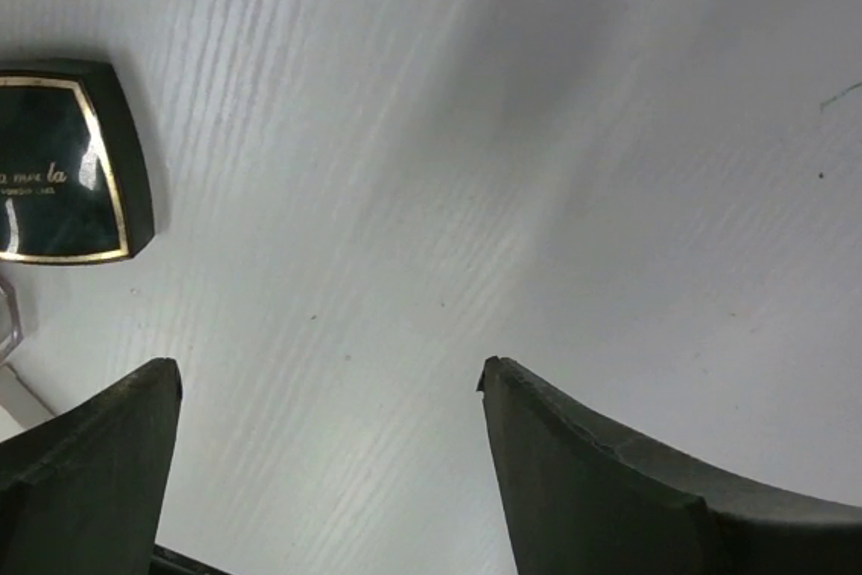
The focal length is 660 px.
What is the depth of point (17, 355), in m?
0.283
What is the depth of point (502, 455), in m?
0.133
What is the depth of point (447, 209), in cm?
20.8
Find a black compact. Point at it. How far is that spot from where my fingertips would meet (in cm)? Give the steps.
Where the fingertips would meet: pixel (328, 370), depth ~ 15.0 cm
Black compact: pixel (28, 125), depth ~ 20.2 cm
Ahead = object depth - fingertip depth = 20.2 - 15.0 = 5.2 cm
Right of the fingertips ~ -9.3 cm
Down from the fingertips ~ -6.9 cm
Total distance = sqrt(ahead**2 + right**2 + down**2) = sqrt(5.2**2 + (-9.3)**2 + (-6.9)**2) = 12.7 cm
